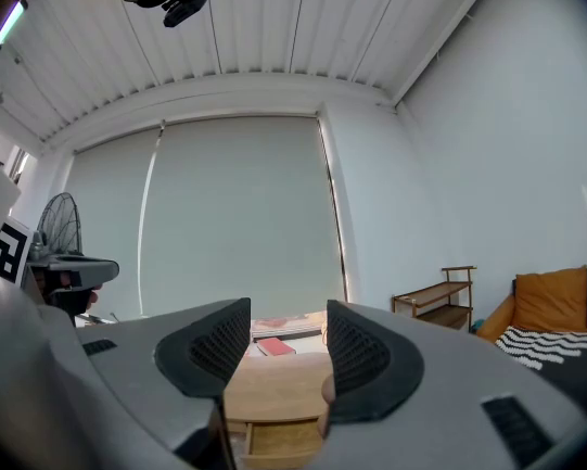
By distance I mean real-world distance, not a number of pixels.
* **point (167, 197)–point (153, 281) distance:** 72 cm
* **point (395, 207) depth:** 129 cm
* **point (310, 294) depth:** 128 cm
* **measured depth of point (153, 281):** 108 cm
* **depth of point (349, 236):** 126 cm
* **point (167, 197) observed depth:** 119 cm
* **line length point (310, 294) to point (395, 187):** 121 cm
